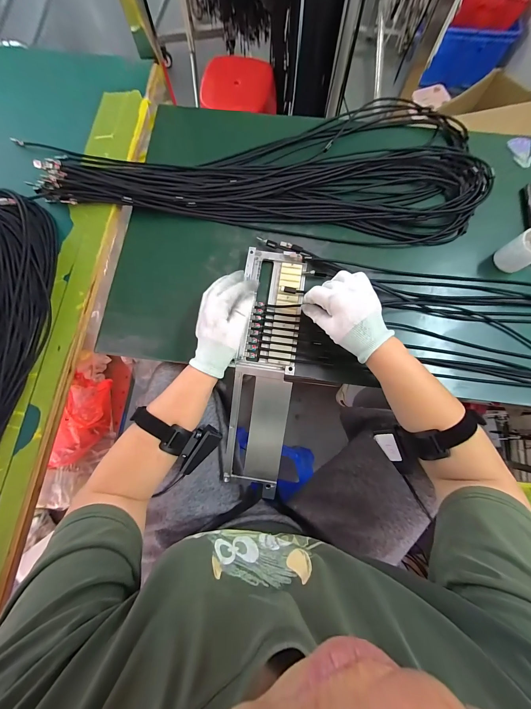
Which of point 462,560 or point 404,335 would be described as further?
point 404,335

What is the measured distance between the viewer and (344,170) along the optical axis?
1.478 feet

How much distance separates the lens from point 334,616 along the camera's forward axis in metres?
0.202

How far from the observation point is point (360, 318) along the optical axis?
1.041 ft

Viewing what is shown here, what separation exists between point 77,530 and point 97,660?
0.434ft

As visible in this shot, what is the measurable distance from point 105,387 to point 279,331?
48.4 centimetres

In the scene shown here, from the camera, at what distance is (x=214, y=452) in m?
0.430

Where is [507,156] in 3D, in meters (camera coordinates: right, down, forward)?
(0.435, -0.356, 0.459)

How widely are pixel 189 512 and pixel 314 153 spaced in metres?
0.654

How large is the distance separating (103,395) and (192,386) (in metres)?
0.399

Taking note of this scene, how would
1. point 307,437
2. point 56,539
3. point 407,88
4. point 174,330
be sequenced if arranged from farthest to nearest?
point 307,437
point 407,88
point 174,330
point 56,539

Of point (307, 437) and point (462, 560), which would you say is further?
point (307, 437)

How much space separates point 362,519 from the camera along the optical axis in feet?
1.282

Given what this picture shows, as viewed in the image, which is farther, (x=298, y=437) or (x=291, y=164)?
(x=298, y=437)

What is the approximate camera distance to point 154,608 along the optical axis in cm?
19.4

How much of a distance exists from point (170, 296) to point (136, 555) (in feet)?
1.130

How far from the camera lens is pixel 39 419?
0.369 m

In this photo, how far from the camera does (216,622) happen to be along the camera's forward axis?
19.4 cm

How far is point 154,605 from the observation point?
0.197 m

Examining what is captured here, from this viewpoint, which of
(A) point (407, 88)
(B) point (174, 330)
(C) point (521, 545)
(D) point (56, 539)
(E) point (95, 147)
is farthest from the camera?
(A) point (407, 88)

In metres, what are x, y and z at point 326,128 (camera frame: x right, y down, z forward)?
(0.113, -0.419, 0.472)

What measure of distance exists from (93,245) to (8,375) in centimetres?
23.9

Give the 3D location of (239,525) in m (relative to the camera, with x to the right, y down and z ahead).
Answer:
(-0.042, 0.281, 0.419)
